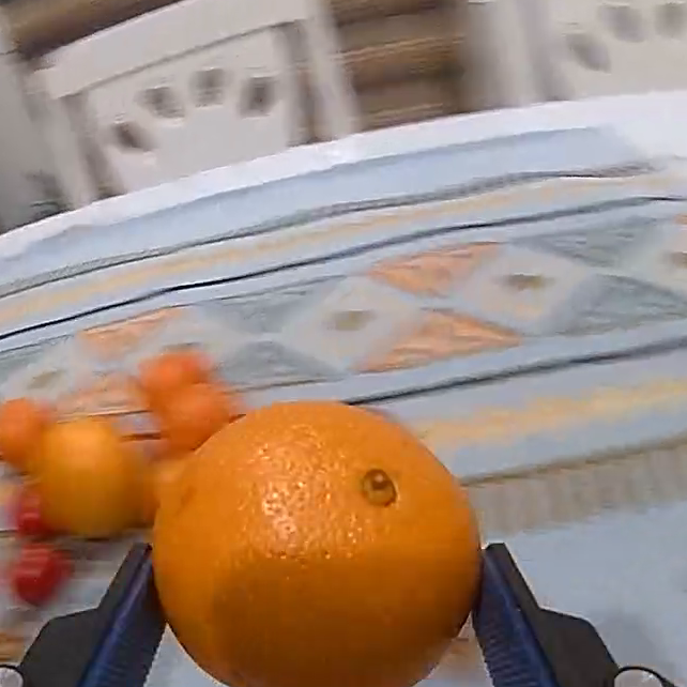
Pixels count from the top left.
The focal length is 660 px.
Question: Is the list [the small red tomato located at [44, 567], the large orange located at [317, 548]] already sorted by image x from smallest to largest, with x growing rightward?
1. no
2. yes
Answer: 2. yes

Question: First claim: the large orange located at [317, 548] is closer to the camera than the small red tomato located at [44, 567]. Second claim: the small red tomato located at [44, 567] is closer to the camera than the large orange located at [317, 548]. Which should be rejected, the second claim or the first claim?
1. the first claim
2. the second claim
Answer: 2. the second claim

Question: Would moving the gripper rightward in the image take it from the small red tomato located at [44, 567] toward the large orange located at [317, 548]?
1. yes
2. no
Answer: 1. yes

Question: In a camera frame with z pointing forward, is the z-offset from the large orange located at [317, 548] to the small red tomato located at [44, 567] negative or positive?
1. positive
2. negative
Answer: 1. positive

